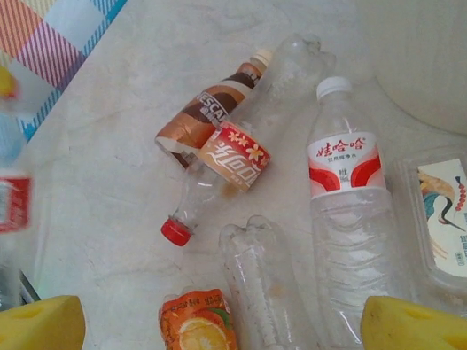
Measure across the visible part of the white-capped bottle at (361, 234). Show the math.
Physical span ≈ 5.9 cm
Edge pixels: (312, 239), (396, 232)
Span in the image = √((396 - 312)² + (239 - 232)²) = 84 px
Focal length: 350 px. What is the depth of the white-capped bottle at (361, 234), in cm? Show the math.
Distance = focal length × physical span / span in the image = 350 × 5.9 / 84 = 24.6 cm
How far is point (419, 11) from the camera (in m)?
0.192
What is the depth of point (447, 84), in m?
0.239
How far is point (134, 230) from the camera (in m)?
0.424
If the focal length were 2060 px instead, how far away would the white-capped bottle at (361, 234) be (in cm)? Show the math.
Distance = focal length × physical span / span in the image = 2060 × 5.9 / 84 = 144.7 cm
